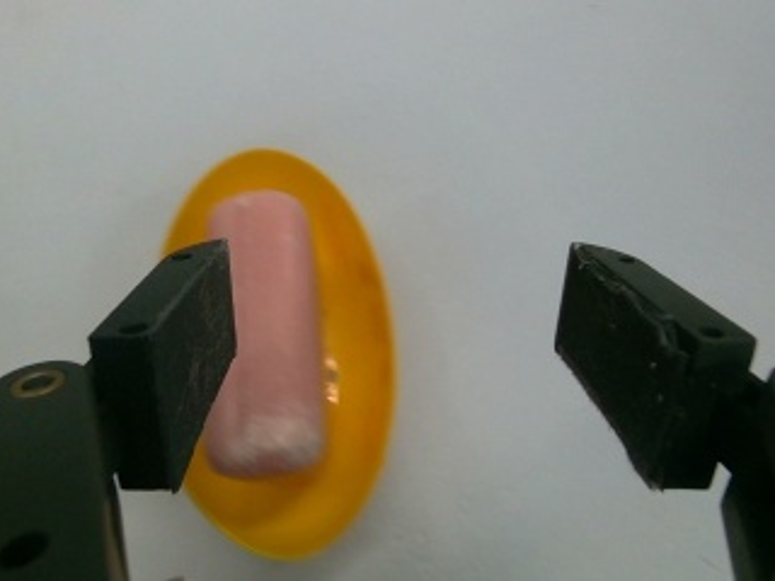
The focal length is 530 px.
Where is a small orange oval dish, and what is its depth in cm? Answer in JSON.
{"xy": [282, 514], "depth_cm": 14.9}
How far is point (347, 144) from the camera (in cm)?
25.7
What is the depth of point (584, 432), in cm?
21.0
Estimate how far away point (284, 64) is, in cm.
27.4
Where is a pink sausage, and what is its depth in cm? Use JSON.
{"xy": [265, 422], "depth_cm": 14.4}
